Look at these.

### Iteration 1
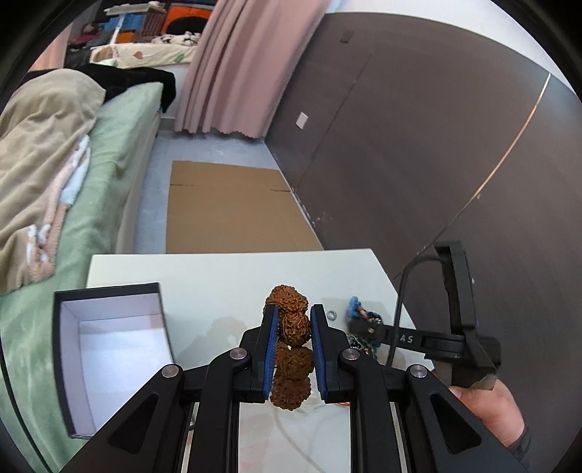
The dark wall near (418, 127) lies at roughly 587 millimeters from the camera.

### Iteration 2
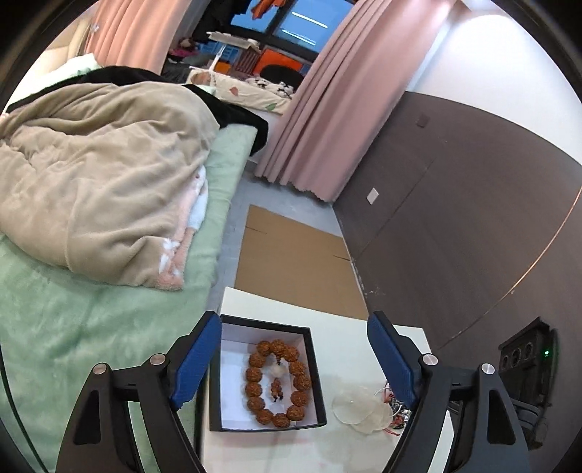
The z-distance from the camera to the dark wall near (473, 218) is 664 millimeters.

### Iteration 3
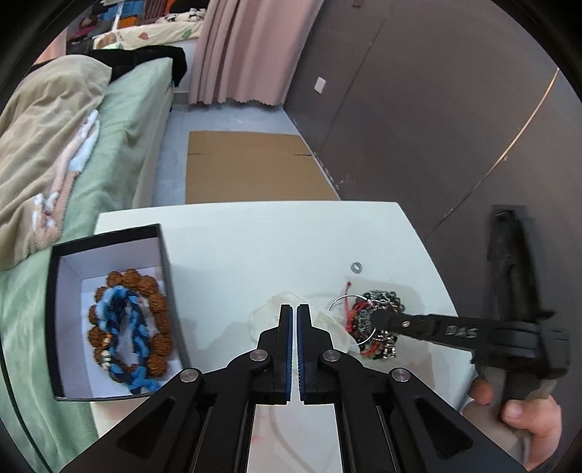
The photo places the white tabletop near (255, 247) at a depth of 227 millimeters.
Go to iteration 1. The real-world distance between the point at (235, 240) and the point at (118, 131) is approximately 613 millimeters.

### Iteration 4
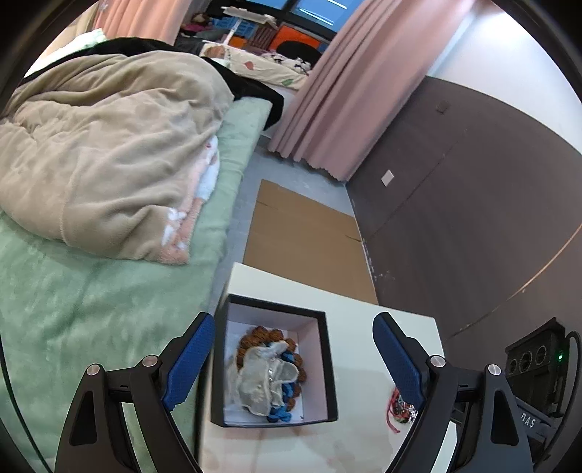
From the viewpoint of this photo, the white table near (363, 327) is 321 millimeters away.
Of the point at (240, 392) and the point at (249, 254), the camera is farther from the point at (249, 254).
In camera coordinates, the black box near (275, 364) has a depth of 187 millimeters.
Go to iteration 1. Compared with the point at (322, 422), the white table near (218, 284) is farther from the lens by 62 millimeters.
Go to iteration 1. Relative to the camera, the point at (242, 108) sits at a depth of 1279 millimeters.
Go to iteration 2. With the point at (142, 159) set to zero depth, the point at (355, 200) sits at 1231 millimeters.
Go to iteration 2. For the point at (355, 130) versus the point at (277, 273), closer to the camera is the point at (277, 273).
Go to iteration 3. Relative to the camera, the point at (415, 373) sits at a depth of 197 millimeters.
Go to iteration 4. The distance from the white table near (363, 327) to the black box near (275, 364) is 184 millimeters.
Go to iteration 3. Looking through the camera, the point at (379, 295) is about 223 millimeters away.
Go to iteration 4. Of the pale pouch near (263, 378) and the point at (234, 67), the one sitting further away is the point at (234, 67).
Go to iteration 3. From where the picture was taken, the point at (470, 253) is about 493 millimeters away.
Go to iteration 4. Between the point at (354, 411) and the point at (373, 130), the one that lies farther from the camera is the point at (373, 130).
